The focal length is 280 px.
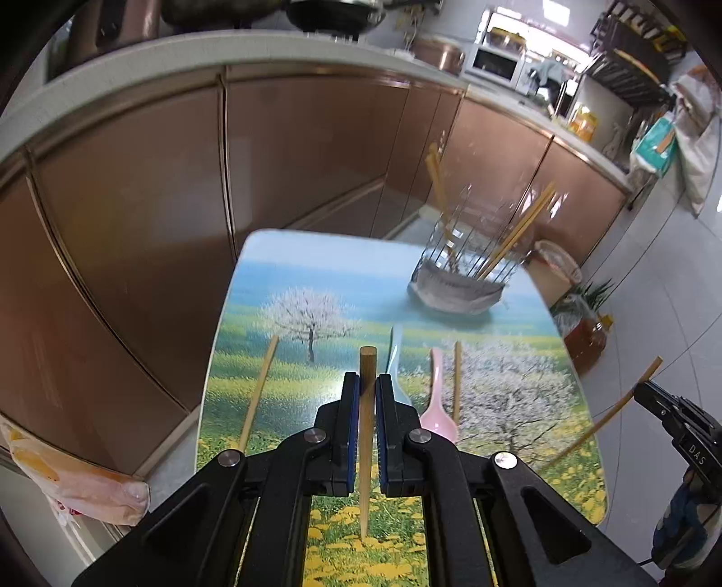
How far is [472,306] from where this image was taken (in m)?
0.402

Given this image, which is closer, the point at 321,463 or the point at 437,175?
the point at 321,463

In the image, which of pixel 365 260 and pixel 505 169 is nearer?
pixel 365 260

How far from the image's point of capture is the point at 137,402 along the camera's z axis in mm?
376

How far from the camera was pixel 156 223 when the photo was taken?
0.925ft

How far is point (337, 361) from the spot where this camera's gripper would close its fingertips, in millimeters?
219

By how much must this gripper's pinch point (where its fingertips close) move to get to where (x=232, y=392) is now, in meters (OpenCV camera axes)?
(-0.155, 0.063, 0.155)

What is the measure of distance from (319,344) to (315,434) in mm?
283

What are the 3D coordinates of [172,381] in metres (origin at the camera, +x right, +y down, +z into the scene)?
(-0.401, 0.154, 0.460)

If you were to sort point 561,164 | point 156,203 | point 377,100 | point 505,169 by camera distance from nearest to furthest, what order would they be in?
point 156,203 < point 377,100 < point 561,164 < point 505,169

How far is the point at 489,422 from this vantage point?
1.064 ft

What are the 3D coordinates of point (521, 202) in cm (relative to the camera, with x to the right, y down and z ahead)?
(74.9, -50.3, 112.4)

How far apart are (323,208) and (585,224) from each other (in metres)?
1.206

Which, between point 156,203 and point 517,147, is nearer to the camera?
point 156,203

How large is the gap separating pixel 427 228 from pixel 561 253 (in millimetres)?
727

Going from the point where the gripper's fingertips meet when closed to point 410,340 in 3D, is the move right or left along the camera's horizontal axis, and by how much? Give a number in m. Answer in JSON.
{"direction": "right", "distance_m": 0.063}

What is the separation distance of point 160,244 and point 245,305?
159 millimetres

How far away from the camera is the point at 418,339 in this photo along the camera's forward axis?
39.0cm

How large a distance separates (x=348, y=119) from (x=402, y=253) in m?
0.318

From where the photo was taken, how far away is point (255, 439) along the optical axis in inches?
10.22

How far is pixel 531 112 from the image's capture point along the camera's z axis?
827 mm

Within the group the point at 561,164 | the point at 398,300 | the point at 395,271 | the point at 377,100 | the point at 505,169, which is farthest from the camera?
the point at 505,169

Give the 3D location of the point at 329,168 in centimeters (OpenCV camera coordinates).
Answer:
(-8.2, -30.5, 55.6)

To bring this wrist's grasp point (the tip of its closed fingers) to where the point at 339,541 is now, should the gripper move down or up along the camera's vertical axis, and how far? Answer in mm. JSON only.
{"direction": "down", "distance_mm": 202}

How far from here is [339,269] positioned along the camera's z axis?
0.444 m

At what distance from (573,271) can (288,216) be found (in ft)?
4.124

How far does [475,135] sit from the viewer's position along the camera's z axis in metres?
1.051
